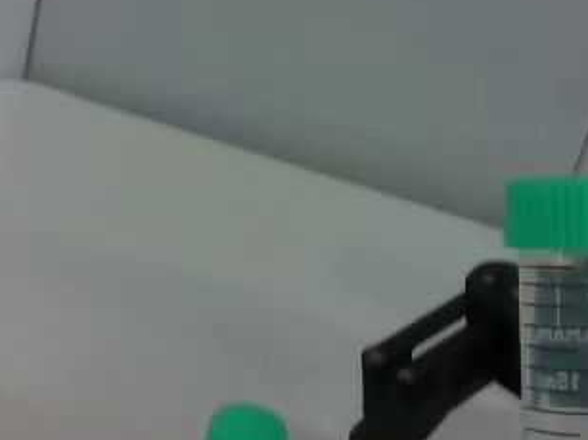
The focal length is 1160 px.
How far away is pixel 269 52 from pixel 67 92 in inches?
5.81

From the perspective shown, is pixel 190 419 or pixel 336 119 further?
pixel 336 119

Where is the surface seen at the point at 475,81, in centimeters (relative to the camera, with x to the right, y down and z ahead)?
(11.8, -9.0, 75.5)

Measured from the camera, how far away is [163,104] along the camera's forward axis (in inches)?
31.50

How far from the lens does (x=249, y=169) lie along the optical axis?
75.6 cm

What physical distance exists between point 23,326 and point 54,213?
0.119 m

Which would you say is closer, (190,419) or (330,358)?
(190,419)

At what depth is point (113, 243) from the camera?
0.618 meters

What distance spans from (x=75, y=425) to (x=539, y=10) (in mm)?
414

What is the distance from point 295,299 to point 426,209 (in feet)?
0.623

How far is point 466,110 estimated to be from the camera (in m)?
0.764

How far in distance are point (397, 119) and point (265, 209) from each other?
12.5 cm

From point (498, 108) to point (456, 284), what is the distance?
0.460ft

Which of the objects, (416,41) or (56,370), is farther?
(416,41)

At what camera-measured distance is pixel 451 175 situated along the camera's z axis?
783 mm

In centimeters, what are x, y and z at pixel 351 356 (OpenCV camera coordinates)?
(2.8, 6.7, 57.6)

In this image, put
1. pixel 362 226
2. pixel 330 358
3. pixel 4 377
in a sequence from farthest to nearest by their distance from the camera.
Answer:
1. pixel 362 226
2. pixel 330 358
3. pixel 4 377

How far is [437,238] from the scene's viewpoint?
738 millimetres

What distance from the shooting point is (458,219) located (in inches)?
30.64

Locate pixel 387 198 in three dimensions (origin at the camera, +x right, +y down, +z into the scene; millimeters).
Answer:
(62, -15, 776)

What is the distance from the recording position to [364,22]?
753 millimetres

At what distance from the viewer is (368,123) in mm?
779

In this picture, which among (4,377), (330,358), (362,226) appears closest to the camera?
(4,377)
